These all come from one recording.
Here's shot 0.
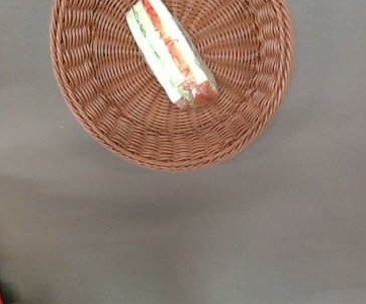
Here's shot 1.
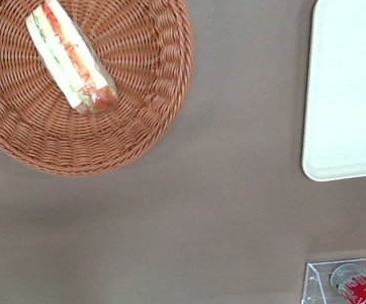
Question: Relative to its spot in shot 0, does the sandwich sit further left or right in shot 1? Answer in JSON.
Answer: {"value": "left"}

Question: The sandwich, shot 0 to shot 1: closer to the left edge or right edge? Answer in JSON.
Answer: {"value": "left edge"}

